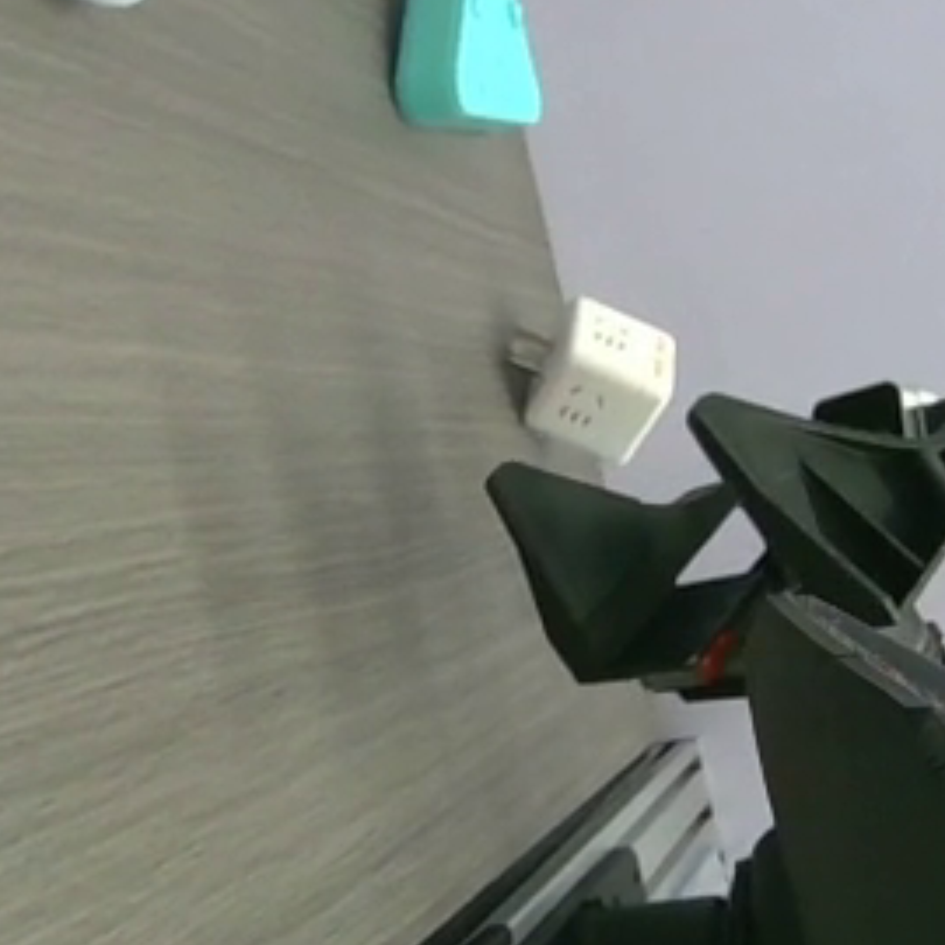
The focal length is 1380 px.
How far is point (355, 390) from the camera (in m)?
0.518
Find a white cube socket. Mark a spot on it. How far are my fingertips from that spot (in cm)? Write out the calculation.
Where the fingertips would meet: pixel (346, 610), depth ≈ 14.9 cm
White cube socket: pixel (603, 383), depth ≈ 67.3 cm
Forward = object depth - fingertip depth = 67.3 - 14.9 = 52.4 cm
Right of the fingertips ≈ 11.4 cm
Down from the fingertips ≈ -4.7 cm
Total distance = sqrt(forward^2 + right^2 + down^2) = sqrt(52.4^2 + 11.4^2 + (-4.7)^2) = 53.8 cm
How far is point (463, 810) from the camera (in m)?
0.520
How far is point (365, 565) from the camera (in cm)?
49.2
